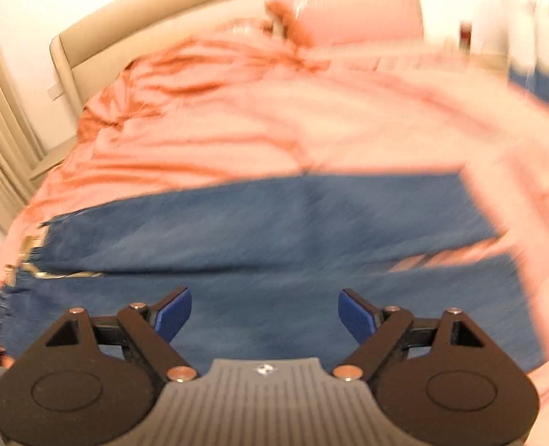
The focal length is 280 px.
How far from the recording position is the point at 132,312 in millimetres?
85

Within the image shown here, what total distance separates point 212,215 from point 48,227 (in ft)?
1.480

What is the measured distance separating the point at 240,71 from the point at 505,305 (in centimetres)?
92.3

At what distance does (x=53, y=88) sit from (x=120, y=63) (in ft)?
1.983

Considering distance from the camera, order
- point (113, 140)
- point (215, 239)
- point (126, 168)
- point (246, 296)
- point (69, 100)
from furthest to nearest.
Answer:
point (69, 100), point (113, 140), point (126, 168), point (215, 239), point (246, 296)

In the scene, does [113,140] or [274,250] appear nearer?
[274,250]

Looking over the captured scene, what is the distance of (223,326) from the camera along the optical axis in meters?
0.287

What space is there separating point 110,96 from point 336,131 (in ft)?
3.098

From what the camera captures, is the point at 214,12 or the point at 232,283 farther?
the point at 214,12

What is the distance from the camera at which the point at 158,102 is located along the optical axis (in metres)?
0.839

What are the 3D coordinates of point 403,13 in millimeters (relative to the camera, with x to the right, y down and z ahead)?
(531, -865, 825)

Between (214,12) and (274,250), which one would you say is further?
(214,12)

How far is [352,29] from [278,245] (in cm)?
95.1

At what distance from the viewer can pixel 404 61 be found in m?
0.735

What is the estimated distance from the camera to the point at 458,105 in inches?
18.61

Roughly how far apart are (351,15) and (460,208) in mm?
942

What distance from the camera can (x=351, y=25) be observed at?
0.848 metres

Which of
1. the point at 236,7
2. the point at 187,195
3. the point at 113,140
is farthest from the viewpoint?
the point at 236,7

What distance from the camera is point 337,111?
55.5cm

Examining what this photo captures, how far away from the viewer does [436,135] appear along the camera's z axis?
1.433 feet

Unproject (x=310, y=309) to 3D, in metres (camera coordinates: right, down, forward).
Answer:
(0.037, 0.088, 0.277)

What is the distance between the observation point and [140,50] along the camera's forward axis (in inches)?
40.40

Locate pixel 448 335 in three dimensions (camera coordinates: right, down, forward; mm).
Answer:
(52, 33, 67)
